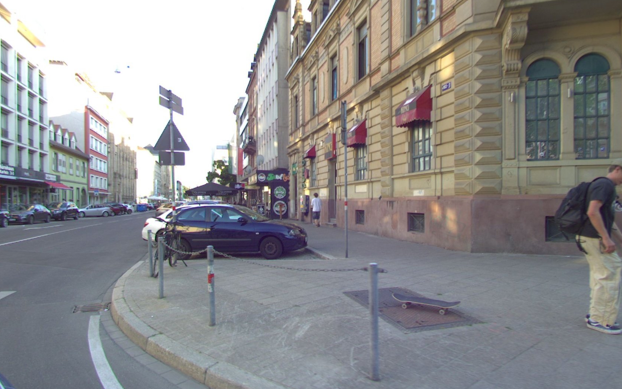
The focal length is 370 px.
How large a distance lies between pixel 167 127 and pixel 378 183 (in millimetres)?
7926

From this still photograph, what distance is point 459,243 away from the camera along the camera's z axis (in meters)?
9.18

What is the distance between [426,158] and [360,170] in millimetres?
4883

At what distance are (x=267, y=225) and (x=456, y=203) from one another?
4.72 m

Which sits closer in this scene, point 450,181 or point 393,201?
point 450,181

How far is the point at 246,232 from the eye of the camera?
9.32 metres

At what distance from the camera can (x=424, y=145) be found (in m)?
11.0

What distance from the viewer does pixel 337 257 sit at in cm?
836

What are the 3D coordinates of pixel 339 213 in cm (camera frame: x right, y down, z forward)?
(133, 87, 1719)

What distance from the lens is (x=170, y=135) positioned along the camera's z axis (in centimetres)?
843

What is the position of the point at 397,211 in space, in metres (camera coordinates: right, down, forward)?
(2.78, 0.54, 12.00)

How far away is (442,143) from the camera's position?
1004 cm

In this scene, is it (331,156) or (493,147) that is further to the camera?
(331,156)

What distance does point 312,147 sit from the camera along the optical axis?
2138cm

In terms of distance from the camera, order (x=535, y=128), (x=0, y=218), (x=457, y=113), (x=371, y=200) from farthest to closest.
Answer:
(x=0, y=218)
(x=371, y=200)
(x=457, y=113)
(x=535, y=128)

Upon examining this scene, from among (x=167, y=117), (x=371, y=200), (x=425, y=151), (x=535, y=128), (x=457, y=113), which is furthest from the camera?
(x=371, y=200)

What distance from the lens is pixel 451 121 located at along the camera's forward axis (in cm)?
972

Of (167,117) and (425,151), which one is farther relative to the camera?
(425,151)

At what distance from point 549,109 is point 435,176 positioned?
2927 mm

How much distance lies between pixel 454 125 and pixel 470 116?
0.75m

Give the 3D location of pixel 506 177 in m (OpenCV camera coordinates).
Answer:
(4.40, -0.37, 8.60)

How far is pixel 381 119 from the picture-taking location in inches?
533

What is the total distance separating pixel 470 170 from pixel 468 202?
0.73 meters
